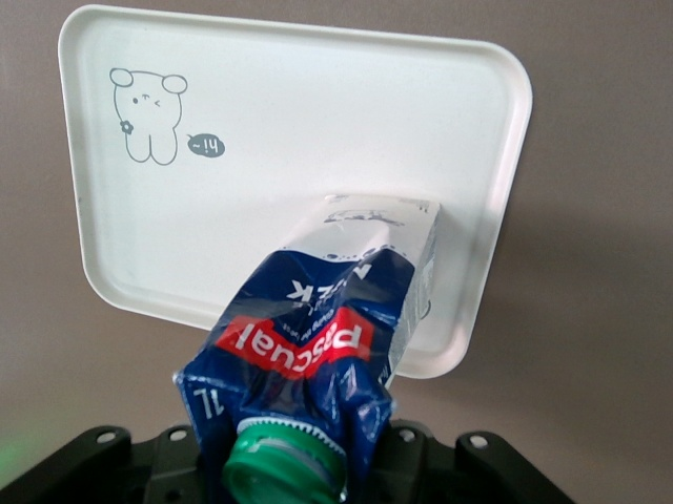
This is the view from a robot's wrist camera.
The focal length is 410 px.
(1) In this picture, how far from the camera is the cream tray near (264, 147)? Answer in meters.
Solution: Roughly 0.277 m from the viewpoint.
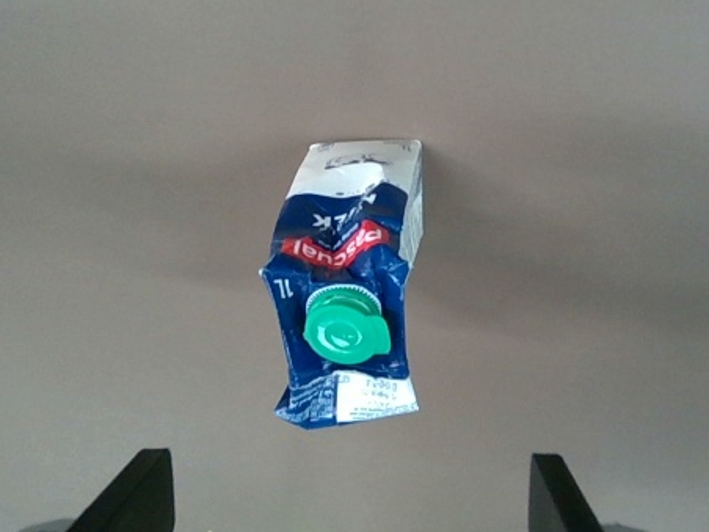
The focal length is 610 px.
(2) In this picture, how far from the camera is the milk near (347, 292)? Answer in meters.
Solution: Roughly 0.243 m from the viewpoint.
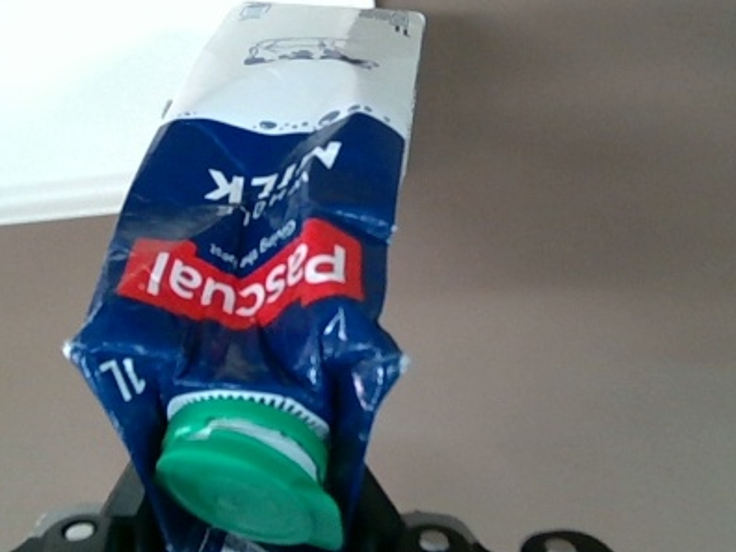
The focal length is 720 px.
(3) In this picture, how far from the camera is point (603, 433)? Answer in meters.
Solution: Roughly 0.464 m from the viewpoint.
